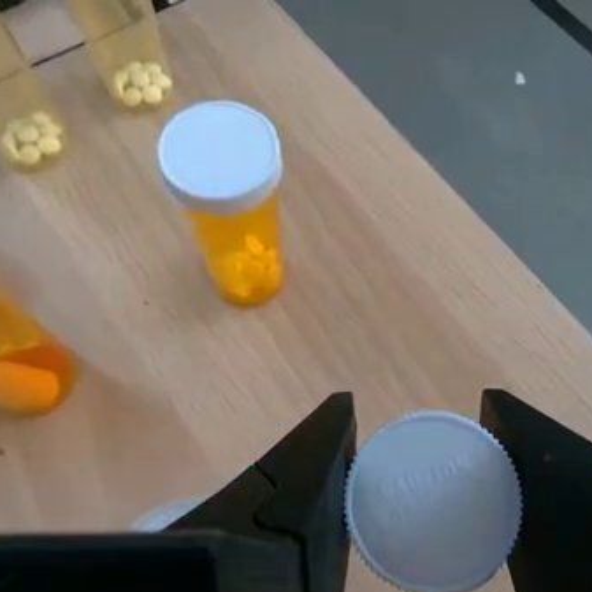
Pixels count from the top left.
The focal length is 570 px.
> Suppose a person claims the white cap at (433, 489) is closer to the lens than the yellow medicine bottle at (216, 143). Is that person wrong or right?
right
> Viewing this image upside down (turned, not mirrored), which side of the yellow medicine bottle at (216, 143) is the white cap at (433, 489) on, right or left?
left
> Would the yellow medicine bottle at (216, 143) have a smaller row number than the white cap at (433, 489) in an image array where row 0 is the top?
yes
> With x increasing toward the image's left edge, which of the white cap at (433, 489) or the yellow medicine bottle at (216, 143) has the larger x?
the yellow medicine bottle
> Would a depth camera at this viewpoint give the yellow medicine bottle at (216, 143) a lesser depth reading than the white cap at (433, 489)?
no
